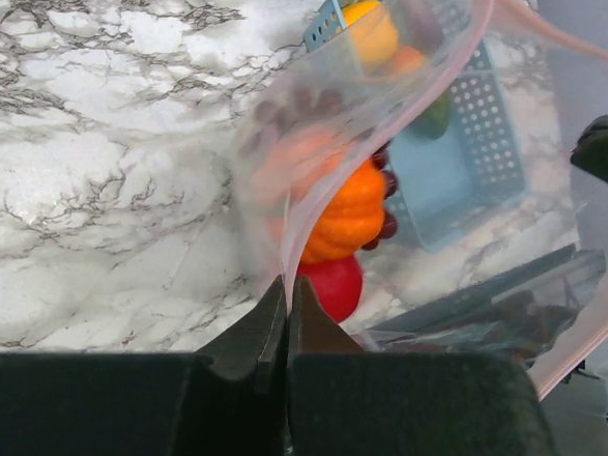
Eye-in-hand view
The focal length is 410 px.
What depth would a depth sensor at the camera report for the surface at x=201, y=43? I need it in inches. Just the number. Answer: 16.6
how far between the surface at x=191, y=50 and the surface at x=201, y=43
I need it in inches. Just the number. Answer: 0.6
Is distance camera to the surface at x=353, y=221 smaller than 6.7 inches? Answer: No.
How far does the surface at x=213, y=78 lie from the point of view of this shot? I need it in inches. Just the number. Answer: 16.7
How far is the surface at x=191, y=50 from me, looking through this camera? I need it in inches. Just the number. Answer: 16.4
Need depth of the surface at x=209, y=321 from the camera. I need it in inches. Just the number. Answer: 16.1
